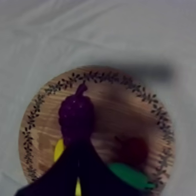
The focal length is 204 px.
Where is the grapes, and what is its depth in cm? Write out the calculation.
Pixel: (76, 115)
Edges: (58, 118), (94, 110)
Span in pixels = √((94 − 58)² + (118 − 110)²) = 37 px
Real span ≈ 6.7 cm
Distance = focal length × real span ÷ span in pixels = 204 × 6.7 ÷ 37 = 36.9 cm
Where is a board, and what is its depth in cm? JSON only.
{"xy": [150, 104], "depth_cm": 35.0}
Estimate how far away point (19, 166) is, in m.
0.419
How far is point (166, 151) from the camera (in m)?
0.332
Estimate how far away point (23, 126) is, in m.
0.414
